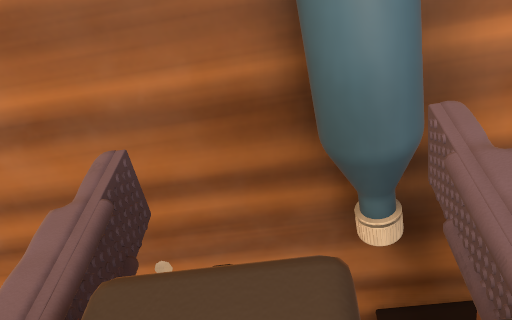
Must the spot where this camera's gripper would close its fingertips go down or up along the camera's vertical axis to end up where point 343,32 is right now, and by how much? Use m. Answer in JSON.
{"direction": "up", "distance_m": 0.052}

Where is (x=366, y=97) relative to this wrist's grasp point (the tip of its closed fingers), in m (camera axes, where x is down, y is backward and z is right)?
(-0.028, -0.048, 0.040)

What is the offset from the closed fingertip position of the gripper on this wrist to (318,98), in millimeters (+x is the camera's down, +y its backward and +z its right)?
(-29, -64, 22)

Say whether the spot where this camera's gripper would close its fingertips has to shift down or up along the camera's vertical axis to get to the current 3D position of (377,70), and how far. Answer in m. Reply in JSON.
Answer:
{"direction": "up", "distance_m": 0.038}

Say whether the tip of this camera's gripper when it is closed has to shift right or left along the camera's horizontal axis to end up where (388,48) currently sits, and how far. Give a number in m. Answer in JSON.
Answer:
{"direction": "right", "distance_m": 0.046}

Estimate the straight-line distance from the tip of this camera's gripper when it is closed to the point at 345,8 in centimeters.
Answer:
7.2

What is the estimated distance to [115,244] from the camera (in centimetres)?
13.9

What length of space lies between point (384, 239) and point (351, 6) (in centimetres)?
13.5

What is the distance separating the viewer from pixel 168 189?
30.1 centimetres

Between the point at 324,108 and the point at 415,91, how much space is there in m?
0.04

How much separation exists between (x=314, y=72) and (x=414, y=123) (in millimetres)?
51

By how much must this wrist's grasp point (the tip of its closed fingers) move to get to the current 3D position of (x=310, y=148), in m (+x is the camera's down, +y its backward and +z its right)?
(-0.008, -0.123, 0.025)

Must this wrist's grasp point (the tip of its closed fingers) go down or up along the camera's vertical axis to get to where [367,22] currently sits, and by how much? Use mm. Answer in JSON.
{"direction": "up", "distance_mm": 55}

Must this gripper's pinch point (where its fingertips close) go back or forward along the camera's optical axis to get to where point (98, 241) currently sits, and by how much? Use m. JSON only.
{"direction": "back", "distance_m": 0.034}

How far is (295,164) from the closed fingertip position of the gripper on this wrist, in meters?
0.13

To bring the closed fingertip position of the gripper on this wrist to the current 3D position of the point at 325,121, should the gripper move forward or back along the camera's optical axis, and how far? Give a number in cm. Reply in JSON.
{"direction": "forward", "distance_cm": 6.8}

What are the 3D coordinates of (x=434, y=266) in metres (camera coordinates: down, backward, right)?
(0.072, -0.327, 0.121)

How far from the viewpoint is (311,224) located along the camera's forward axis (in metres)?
0.31

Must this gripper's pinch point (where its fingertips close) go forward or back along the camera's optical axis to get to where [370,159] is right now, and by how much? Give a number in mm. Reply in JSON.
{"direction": "forward", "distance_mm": 65}

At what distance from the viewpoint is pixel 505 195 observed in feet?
0.34
